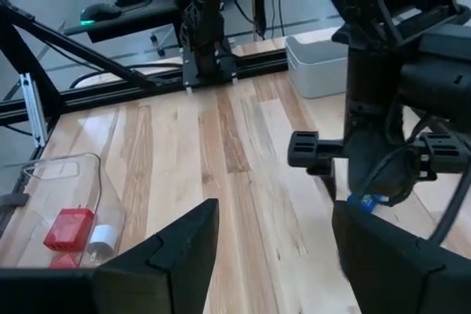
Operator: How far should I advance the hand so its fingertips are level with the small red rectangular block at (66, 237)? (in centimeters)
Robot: 23.6
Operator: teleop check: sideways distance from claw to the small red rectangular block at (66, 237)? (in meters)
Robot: left 0.263
